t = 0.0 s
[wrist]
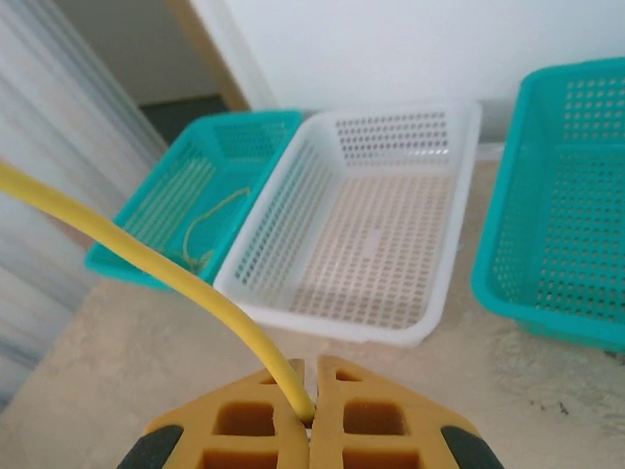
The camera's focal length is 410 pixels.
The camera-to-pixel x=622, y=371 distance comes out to 37.0 cm.
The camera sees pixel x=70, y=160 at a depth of 76.8 cm.
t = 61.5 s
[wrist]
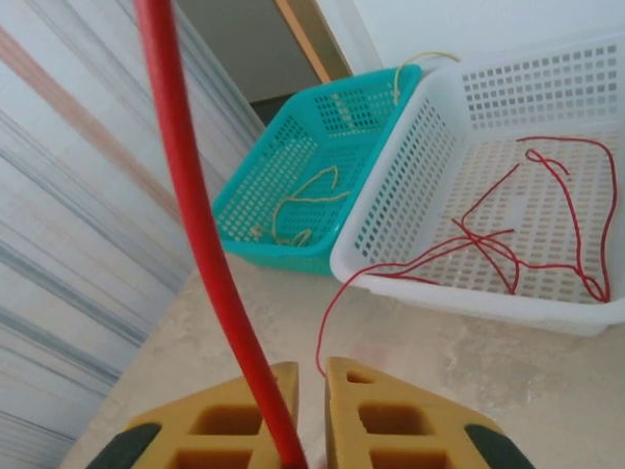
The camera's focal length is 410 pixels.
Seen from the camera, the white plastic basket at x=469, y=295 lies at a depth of 31.6 cm.
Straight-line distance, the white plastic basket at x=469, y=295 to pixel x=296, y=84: 284.1 cm.
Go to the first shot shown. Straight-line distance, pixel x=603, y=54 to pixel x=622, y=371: 37.9 cm.
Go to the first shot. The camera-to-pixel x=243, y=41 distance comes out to 70.7 cm.
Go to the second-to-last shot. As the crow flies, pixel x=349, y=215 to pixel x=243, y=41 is 36.7 cm.
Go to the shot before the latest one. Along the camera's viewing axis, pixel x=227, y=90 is 80.6 cm out.
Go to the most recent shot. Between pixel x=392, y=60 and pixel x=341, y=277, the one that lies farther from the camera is pixel x=392, y=60.
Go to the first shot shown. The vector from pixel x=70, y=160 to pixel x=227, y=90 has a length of 32.8 cm.
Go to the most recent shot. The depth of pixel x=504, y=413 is 34.9 cm.
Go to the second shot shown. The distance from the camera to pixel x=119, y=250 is 70.6 cm.
